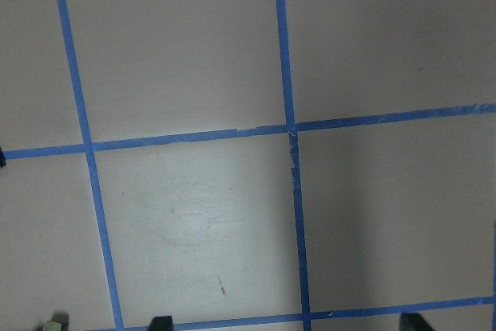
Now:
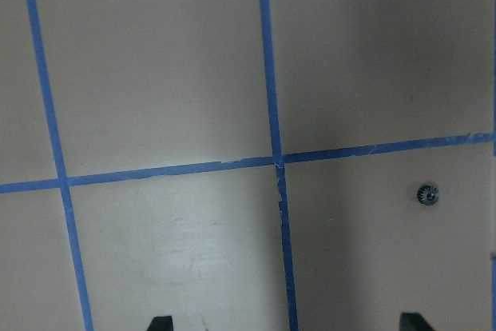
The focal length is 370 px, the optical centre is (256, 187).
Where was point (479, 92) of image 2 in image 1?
[486, 63]
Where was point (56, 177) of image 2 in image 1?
[81, 142]
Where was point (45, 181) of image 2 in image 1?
[71, 146]
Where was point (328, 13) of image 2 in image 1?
out of view
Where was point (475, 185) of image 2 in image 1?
[480, 154]
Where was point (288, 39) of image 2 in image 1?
[303, 11]
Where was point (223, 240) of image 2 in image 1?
[238, 204]
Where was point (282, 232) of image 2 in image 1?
[294, 197]
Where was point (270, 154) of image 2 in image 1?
[284, 122]
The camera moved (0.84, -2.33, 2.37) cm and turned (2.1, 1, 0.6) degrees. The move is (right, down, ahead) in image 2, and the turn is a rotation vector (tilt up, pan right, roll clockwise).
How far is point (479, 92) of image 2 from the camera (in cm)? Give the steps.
In image 1: (486, 63)
Lens distortion: small
Corrected for the turn = (486, 63) rotated by (-2.1, -1, -0.6) degrees = (473, 77)
Disparity in y = 77 - 92 = -15 px
Pixels from centre = 77 - 187 = -110 px
Depth = (focal length * move down - pixels from centre * move ahead) / disparity = (370 * (-2.33) - (-110) * 2.37) / (-15) = (-862.1 - (-260.7)) / (-15) = -601.4 / (-15) = 40.1 cm
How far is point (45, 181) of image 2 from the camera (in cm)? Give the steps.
In image 1: (71, 146)
Lens distortion: small
Corrected for the turn = (71, 146) rotated by (-2.1, -1, -0.6) degrees = (63, 161)
Disparity in y = 161 - 181 = -20 px
Pixels from centre = 161 - 187 = -26 px
Depth = (focal length * move down - pixels from centre * move ahead) / disparity = (370 * (-2.33) - (-26) * 2.37) / (-20) = (-862.1 - (-61.62)) / (-20) = -800.48 / (-20) = 40.0 cm
